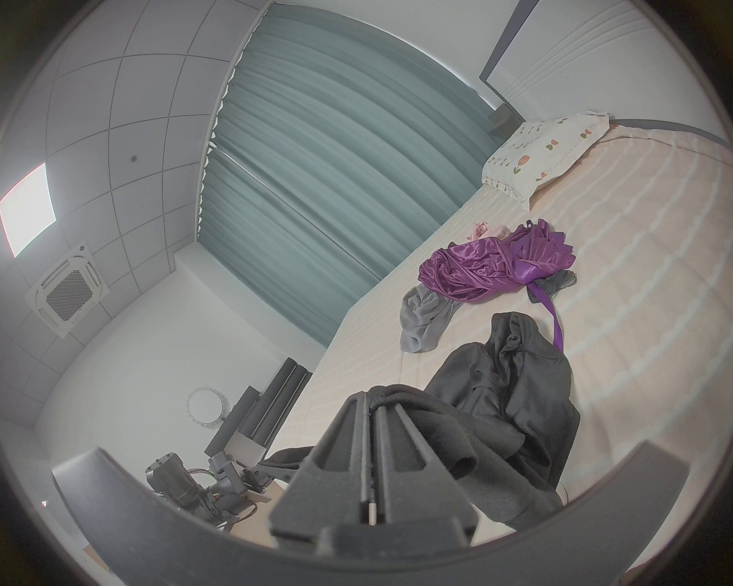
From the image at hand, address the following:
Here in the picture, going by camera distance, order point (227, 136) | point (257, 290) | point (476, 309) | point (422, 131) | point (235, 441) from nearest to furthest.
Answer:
1. point (476, 309)
2. point (422, 131)
3. point (227, 136)
4. point (235, 441)
5. point (257, 290)

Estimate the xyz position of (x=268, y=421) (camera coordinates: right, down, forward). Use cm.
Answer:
(-118.9, 157.1, 202.0)

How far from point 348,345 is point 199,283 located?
2.698 metres

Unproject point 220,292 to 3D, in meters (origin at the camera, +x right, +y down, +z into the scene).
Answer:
(-2.106, -0.013, 2.463)

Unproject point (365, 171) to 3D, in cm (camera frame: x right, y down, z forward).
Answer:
(-0.6, -97.3, 143.0)

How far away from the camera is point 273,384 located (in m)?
2.320

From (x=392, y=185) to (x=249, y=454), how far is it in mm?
3406

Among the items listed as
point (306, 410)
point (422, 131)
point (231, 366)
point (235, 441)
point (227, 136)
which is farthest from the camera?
point (231, 366)

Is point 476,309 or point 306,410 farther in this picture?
point 306,410

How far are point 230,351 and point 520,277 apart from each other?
10.508 ft

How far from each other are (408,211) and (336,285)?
1.137 meters

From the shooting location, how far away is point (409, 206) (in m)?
1.498

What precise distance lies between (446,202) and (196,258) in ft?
11.173

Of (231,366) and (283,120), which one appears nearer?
(283,120)

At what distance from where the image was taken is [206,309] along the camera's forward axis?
2.492 meters

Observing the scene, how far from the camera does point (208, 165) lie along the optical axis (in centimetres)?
173.5

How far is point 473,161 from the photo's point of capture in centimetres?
115.7

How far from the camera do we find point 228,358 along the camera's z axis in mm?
2377

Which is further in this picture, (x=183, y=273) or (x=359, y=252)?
(x=183, y=273)

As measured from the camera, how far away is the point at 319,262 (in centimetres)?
209.7

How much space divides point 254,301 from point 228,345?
74.7 cm

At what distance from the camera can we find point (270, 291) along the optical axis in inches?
104.47

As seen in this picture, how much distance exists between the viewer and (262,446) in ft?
6.001
